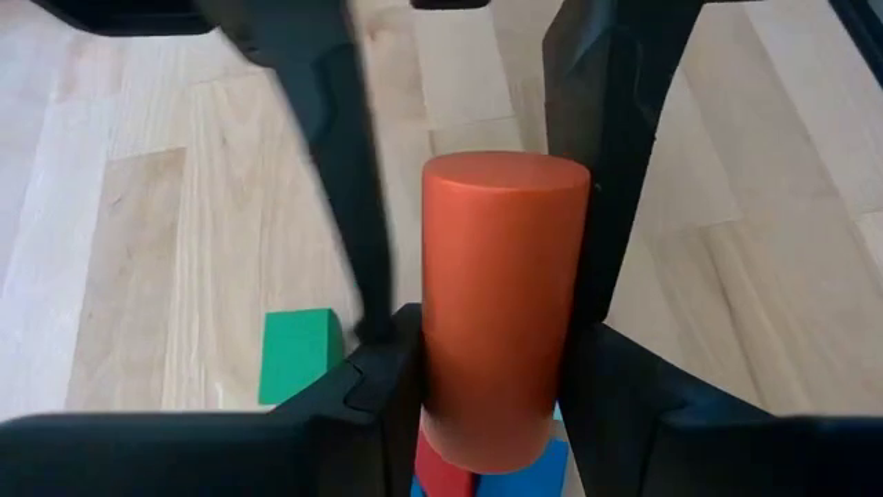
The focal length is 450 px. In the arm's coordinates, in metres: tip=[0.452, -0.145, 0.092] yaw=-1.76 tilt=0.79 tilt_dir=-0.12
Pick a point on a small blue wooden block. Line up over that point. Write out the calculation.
Small blue wooden block: at (549, 467)
Where the gripper would land: (486, 330)
Offset right in the image ≈ 0.022 m
Offset up in the image ≈ -0.031 m
Image right, in the arm's axes = (cos(yaw), sin(yaw)) = (cos(-1.76), sin(-1.76)) = (-0.188, -0.982)
Image up, in the arm's axes = (-sin(yaw), cos(yaw)) = (0.982, -0.188)
Move = offset right × image right + offset up × image up = 0.022 × (-0.188, -0.982) + (-0.031) × (0.982, -0.188) = (-0.035, -0.016) m
Target = tip + move = (0.452, -0.145) + (-0.035, -0.016) = (0.417, -0.161) m
Length of the move = √((-0.035)² + (-0.016)²) = 0.038 m
Lined up already (within 0.02 m)? 0.038 ≥ 0.02, so no
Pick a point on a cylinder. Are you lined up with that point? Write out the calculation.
Cylinder: at (504, 198)
Where the gripper would land: (486, 330)
Offset right in the image ≈ 0.003 m
Offset up in the image ≈ 0.007 m
Image right, in the arm's axes = (cos(yaw), sin(yaw)) = (cos(-1.76), sin(-1.76)) = (-0.188, -0.982)
Image up, in the arm's axes = (-sin(yaw), cos(yaw)) = (0.982, -0.188)
Move = offset right × image right + offset up × image up = 0.003 × (-0.188, -0.982) + 0.007 × (0.982, -0.188) = (0.006, -0.004) m
Target = tip + move = (0.452, -0.145) + (0.006, -0.004) = (0.458, -0.149) m
Length of the move = √(0.006² + (-0.004)²) = 0.007 m
Lined up (within 0.02 m)? 0.007 < 0.02, so yes
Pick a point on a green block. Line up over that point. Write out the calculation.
Green block: at (301, 332)
Where the gripper would land: (486, 330)
Offset right in the image ≈ -0.076 m
Offset up in the image ≈ 0.019 m
Image right, in the arm's axes = (cos(yaw), sin(yaw)) = (cos(-1.76), sin(-1.76)) = (-0.188, -0.982)
Image up, in the arm's axes = (-sin(yaw), cos(yaw)) = (0.982, -0.188)
Move = offset right × image right + offset up × image up = -0.076 × (-0.188, -0.982) + 0.019 × (0.982, -0.188) = (0.033, 0.071) m
Target = tip + move = (0.452, -0.145) + (0.033, 0.071) = (0.485, -0.074) m
Length of the move = √(0.033² + 0.071²) = 0.078 m
Lined up already (within 0.02 m)? 0.078 ≥ 0.02, so no
